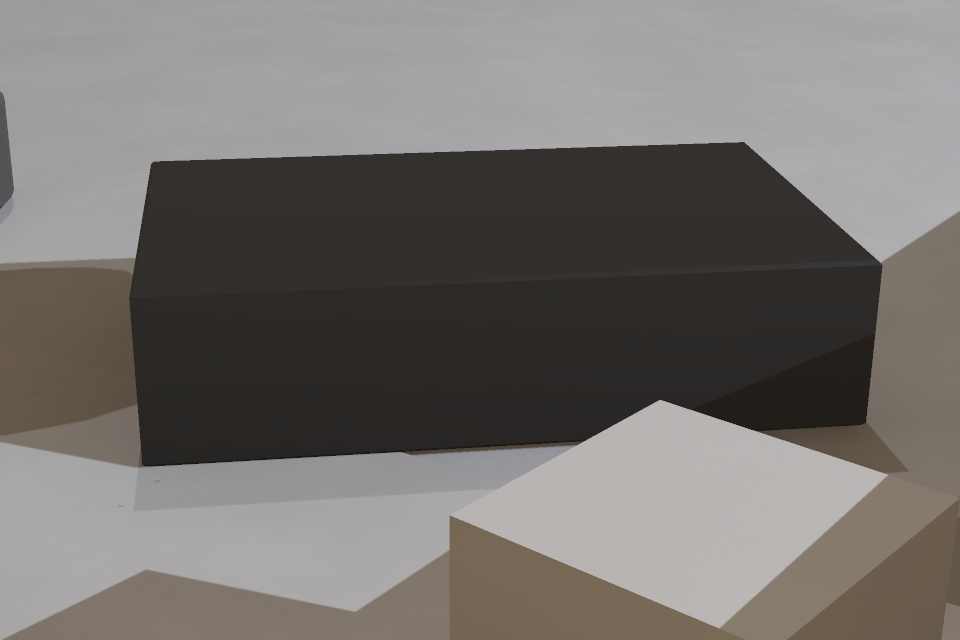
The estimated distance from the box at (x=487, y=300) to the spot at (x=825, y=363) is 70 millimeters.
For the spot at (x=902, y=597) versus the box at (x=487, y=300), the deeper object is the box at (x=487, y=300).
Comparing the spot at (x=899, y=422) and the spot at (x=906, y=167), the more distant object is the spot at (x=906, y=167).
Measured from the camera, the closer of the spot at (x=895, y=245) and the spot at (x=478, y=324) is the spot at (x=478, y=324).
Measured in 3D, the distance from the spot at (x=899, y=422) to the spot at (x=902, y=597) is 143 millimeters.
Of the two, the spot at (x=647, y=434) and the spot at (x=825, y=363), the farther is the spot at (x=825, y=363).
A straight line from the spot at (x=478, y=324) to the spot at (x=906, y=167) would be 250 millimeters long.
